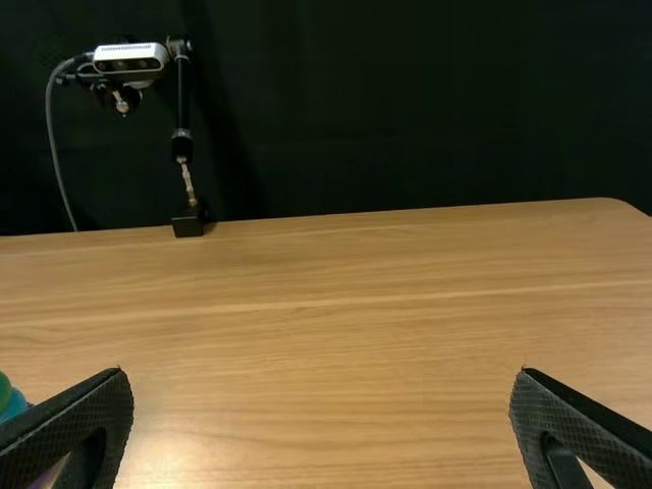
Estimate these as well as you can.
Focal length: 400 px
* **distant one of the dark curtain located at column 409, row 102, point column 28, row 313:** the dark curtain located at column 409, row 102
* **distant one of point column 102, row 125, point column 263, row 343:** point column 102, row 125
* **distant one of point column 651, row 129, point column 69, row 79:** point column 651, row 129
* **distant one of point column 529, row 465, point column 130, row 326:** point column 130, row 326
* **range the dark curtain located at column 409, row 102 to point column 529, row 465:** 68.5 cm
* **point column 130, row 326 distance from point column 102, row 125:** 46.9 cm
